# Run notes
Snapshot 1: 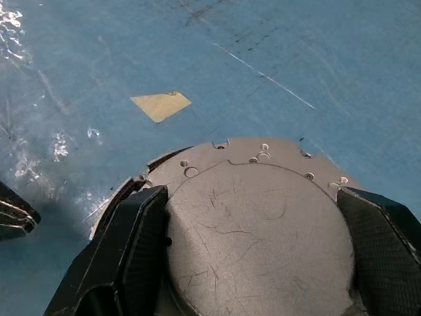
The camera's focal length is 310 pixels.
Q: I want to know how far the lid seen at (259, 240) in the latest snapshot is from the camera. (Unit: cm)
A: Roughly 8.7 centimetres
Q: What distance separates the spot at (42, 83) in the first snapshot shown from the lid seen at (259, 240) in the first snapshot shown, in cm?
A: Roughly 18.4 centimetres
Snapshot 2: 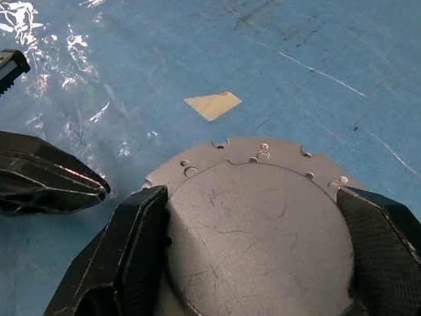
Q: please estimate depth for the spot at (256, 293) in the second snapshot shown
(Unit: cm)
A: Roughly 7.7 centimetres
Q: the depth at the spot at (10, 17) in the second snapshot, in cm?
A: Roughly 33.9 centimetres
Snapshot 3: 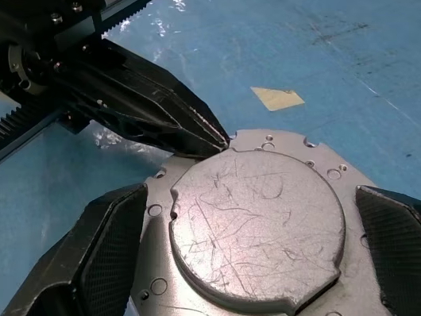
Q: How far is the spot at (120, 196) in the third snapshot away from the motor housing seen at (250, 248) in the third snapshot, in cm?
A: Roughly 3.8 centimetres
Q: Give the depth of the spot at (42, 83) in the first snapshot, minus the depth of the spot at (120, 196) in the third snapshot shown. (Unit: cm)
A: 11.9 centimetres
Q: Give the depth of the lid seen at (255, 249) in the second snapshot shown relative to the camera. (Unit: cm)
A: Roughly 8.4 centimetres
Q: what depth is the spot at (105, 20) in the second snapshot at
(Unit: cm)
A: Roughly 28.5 centimetres
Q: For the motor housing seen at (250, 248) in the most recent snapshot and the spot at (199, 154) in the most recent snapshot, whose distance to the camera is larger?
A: The spot at (199, 154) in the most recent snapshot
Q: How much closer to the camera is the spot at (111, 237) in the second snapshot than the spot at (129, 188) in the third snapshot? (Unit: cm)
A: 2.3 centimetres
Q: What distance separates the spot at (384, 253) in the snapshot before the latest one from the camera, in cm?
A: Roughly 7.2 centimetres
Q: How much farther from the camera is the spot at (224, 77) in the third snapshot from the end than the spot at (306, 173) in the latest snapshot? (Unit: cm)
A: 9.1 centimetres
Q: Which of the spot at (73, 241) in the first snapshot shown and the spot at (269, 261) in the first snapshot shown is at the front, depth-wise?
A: The spot at (269, 261) in the first snapshot shown
